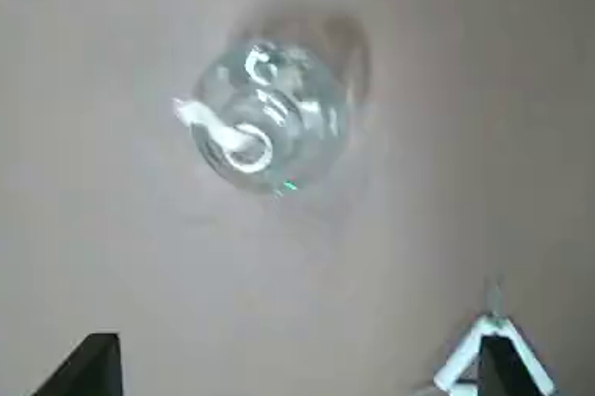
(1) The triangle located at 459,359: how do the jaws need to move on all three axes to get there (centimetres)? Answer in JSON. Positive means left and down and forward.
Solution: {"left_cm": -8.2, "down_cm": 11.1, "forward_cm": 21.5}
(2) How far apart sideways are the gripper tips and the lamp located at 268,116, and in what direction (centimetres)? Answer in JSON. Count left as positive.
Solution: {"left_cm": 2.5}
(3) On the wrist camera, does the arm need to shift up or down to be pointed dead at the lamp located at 268,116? Answer in JSON.
Solution: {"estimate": "up"}
